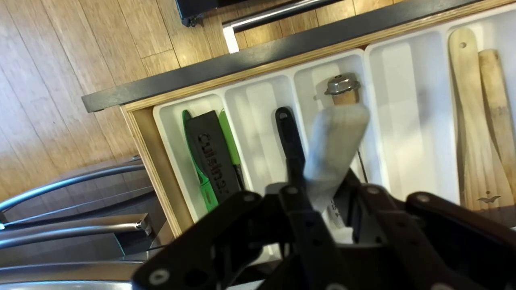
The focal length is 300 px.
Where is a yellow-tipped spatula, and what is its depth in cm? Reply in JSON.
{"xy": [336, 148], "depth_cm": 13.1}
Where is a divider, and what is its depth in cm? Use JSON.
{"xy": [299, 103], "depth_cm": 42.4}
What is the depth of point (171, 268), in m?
0.084
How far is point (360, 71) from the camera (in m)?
0.381
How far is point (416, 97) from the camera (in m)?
0.421
